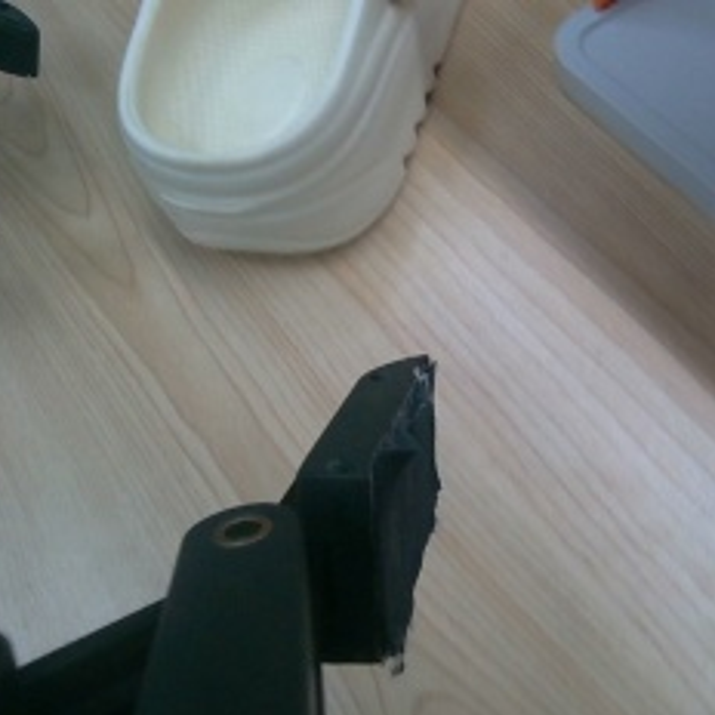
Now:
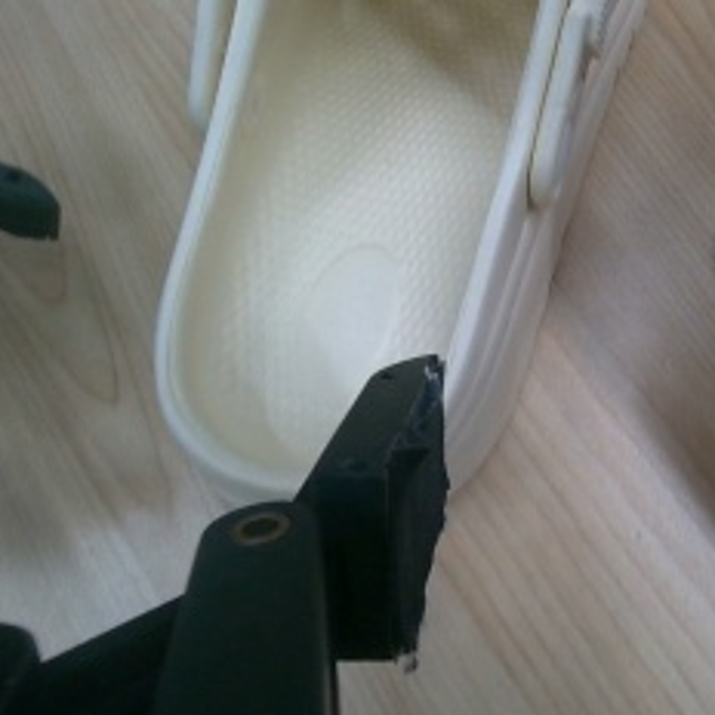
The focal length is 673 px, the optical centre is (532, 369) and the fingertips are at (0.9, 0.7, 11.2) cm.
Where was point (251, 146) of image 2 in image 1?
out of view
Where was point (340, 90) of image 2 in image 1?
out of view
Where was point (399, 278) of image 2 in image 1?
[303, 71]
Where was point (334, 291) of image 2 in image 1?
[255, 78]
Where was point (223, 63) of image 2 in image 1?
out of view
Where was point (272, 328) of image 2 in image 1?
[208, 96]
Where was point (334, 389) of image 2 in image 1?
[255, 136]
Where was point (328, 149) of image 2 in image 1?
out of view
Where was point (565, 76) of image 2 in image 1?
out of view
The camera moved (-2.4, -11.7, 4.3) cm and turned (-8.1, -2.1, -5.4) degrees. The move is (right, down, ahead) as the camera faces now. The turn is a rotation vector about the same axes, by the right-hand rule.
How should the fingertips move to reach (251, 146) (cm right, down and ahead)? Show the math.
In image 1: out of view, so can't triangulate
Depth by eye ≈ 16.5 cm
Right of the camera = (x - centre x) * depth / focal length = (251 - 532) * 16.5 / 673 = -6.9 cm
Down from the camera = (y - centre y) * depth / focal length = (146 - 369) * 16.5 / 673 = -5.5 cm
Offset = (right, down, depth) - fingertips = (-6.9, -5.5, 16.5) - (0.9, 0.7, 11.2) = (-7.8, -6.2, 5.3) cm
Would the fingertips close on that exact spot? no
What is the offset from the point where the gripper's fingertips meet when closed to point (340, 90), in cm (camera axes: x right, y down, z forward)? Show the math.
In image 1: out of view, so can't triangulate
Depth by eye ≈ 18.4 cm
Right of the camera = (x - centre x) * depth / focal length = (340 - 532) * 18.4 / 673 = -5.2 cm
Down from the camera = (y - centre y) * depth / focal length = (90 - 369) * 18.4 / 673 = -7.6 cm
Offset = (right, down, depth) - fingertips = (-5.2, -7.6, 18.4) - (0.9, 0.7, 11.2) = (-6.1, -8.3, 7.2) cm
Would the fingertips close on that exact spot? no
